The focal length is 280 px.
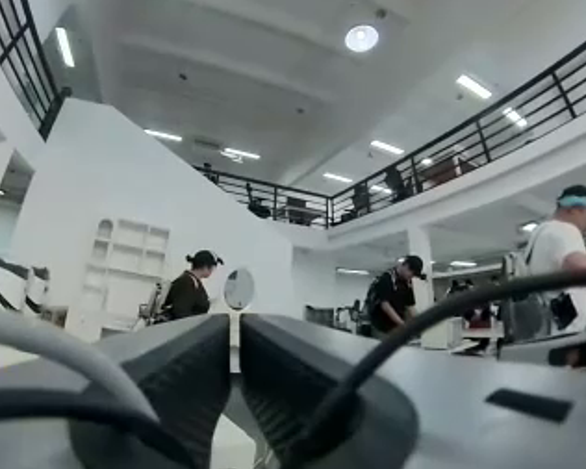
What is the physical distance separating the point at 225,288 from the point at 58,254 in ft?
7.383

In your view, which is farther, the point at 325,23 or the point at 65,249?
the point at 325,23

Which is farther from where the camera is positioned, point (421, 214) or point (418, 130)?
point (418, 130)

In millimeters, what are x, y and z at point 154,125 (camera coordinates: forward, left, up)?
(5281, 3021, 2374)

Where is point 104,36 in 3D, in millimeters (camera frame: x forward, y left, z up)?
(3340, 3242, 3453)

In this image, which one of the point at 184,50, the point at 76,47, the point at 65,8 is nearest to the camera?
the point at 65,8

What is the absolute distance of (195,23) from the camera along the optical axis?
3788mm

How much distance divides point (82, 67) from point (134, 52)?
1112mm

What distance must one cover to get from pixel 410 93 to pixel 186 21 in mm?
4640

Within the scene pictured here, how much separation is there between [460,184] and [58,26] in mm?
6328

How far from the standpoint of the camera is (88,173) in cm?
306.4

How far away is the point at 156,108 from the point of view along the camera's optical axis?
5282mm

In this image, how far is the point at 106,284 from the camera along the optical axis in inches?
117.60

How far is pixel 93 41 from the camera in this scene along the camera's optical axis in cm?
319.4

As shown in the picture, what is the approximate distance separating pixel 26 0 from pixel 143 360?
3958 mm

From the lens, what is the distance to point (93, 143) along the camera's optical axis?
3.170 m

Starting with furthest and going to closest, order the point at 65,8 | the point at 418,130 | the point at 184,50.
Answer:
the point at 418,130 → the point at 184,50 → the point at 65,8

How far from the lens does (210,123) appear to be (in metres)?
5.948

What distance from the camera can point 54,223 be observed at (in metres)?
2.755

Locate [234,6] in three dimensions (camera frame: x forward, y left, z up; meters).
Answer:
(3.585, 0.822, 3.789)

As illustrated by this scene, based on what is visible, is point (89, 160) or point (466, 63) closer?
point (89, 160)

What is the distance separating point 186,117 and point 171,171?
270.4cm

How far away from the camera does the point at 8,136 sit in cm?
194.5
